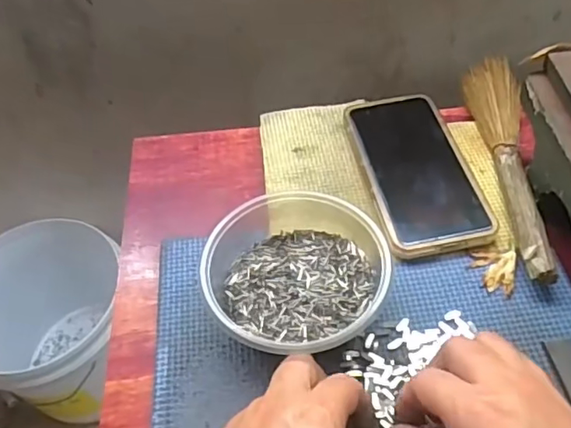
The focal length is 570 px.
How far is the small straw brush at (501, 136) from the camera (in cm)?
43.7
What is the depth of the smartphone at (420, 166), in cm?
43.8
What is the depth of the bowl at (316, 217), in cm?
36.6
